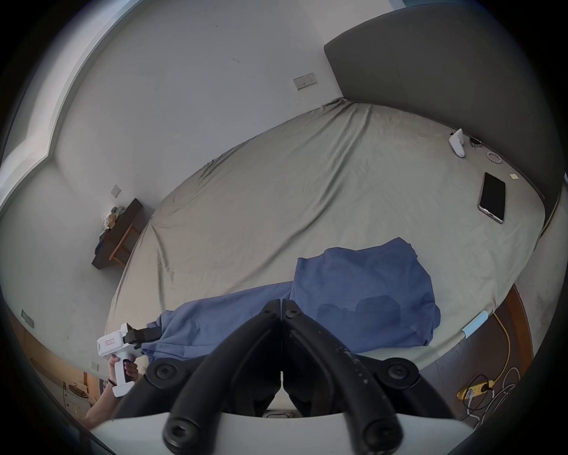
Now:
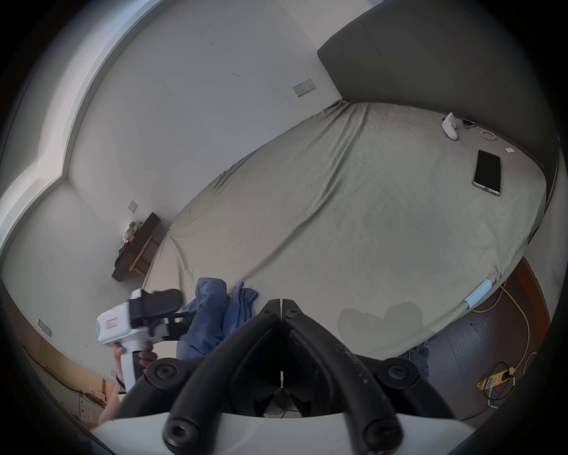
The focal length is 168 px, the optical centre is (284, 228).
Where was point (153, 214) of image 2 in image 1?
[135, 200]
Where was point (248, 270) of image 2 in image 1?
[236, 279]
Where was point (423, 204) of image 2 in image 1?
[429, 224]
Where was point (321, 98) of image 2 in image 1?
[322, 95]
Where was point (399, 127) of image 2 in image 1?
[404, 135]
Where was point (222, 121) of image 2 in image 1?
[215, 107]
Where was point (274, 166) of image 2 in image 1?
[267, 160]
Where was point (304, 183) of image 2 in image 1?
[300, 184]
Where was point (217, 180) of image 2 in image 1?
[205, 169]
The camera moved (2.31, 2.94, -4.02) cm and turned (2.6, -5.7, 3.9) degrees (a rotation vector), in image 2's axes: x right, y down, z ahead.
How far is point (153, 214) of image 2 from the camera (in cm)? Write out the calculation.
In image 1: (135, 200)
Lens distortion: too large to triangulate
Depth ≈ 158.3 cm
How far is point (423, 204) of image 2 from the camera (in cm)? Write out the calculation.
In image 1: (429, 224)
Lens distortion: too large to triangulate
Depth ≈ 24.6 cm
